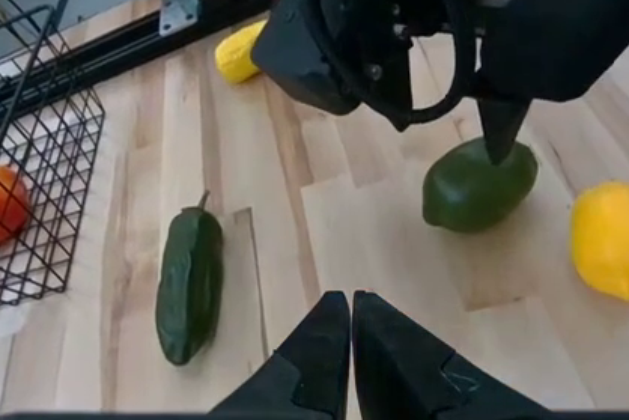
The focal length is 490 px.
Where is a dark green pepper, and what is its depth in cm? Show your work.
Location: (191, 264)
Edges: (161, 275), (221, 281)
Size in the image = √((221 - 161)² + (281 - 275)²) = 60 px
Actual size ≈ 4.4 cm
Depth = focal length · actual size / size in the image = 490 · 4.4 / 60 = 35.9 cm
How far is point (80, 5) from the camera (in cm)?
289.3
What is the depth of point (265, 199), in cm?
40.8
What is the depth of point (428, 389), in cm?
6.3
